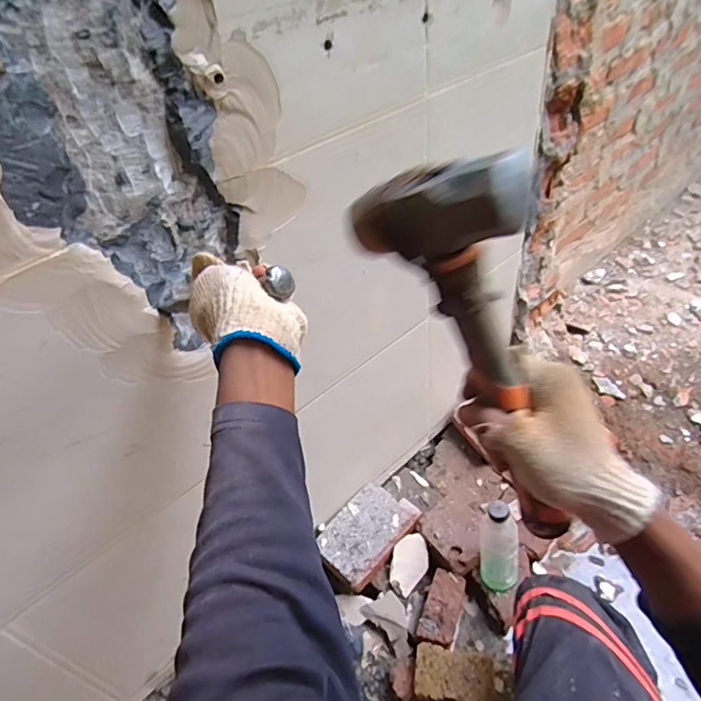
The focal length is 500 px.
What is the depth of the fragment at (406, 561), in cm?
83.7
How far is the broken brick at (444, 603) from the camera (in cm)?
77.3
